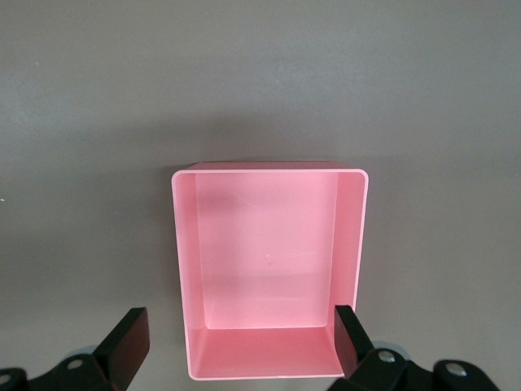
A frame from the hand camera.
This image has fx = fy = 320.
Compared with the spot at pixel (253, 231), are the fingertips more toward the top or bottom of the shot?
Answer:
bottom
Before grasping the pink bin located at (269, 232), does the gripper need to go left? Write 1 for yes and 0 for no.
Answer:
0
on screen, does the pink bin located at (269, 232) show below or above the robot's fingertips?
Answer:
above
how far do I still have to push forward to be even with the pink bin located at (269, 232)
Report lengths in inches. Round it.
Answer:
13in
